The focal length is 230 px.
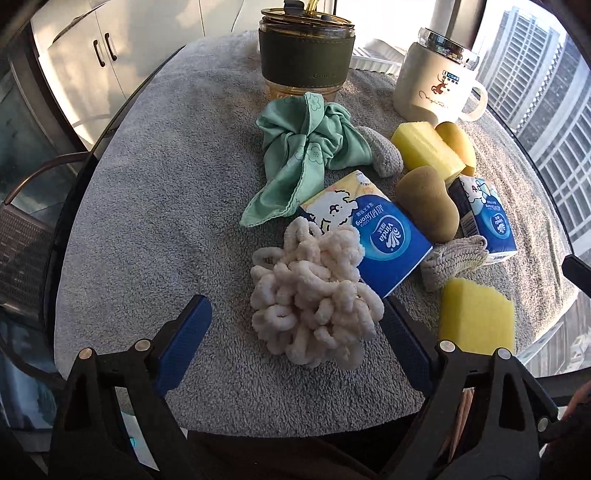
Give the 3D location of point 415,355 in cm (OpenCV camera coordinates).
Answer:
(4.6, 4.5, 6.9)

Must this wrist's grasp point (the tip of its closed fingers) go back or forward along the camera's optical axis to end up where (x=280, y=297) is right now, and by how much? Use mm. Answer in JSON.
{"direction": "back", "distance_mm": 26}

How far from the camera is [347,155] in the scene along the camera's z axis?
0.540ft

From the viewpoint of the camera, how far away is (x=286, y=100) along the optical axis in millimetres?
155

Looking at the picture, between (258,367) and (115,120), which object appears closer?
(258,367)

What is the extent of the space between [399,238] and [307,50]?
6.28 inches

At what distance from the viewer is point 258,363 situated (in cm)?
11.6

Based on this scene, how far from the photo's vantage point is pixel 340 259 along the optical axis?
10.6 centimetres

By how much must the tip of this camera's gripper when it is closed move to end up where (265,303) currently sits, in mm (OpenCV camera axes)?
(-13, -2, -25)

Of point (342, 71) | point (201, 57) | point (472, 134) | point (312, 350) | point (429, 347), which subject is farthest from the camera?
point (201, 57)

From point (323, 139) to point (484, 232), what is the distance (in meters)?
0.145

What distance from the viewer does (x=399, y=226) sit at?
5.04 inches

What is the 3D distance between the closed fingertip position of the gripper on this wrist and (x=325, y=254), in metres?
0.037

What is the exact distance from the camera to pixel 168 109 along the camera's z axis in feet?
0.764

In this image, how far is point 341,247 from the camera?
0.352 feet

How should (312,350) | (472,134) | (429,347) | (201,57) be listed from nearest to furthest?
(429,347)
(312,350)
(472,134)
(201,57)

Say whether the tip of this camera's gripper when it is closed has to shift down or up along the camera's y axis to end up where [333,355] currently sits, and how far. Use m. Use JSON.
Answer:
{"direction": "down", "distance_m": 0.020}

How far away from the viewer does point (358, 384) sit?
4.34 inches

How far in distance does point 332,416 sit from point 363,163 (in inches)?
7.07

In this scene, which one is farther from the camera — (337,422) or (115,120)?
(115,120)

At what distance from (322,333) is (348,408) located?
2.52 inches

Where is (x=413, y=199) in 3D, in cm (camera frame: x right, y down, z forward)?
(8.5, -2.6, 14.5)

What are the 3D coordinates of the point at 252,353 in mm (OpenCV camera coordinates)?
(-24, 68, 119)

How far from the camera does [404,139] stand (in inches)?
6.75

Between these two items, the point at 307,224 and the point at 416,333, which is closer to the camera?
the point at 416,333

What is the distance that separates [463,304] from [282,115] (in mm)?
184

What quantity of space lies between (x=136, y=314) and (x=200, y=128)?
7.32 inches
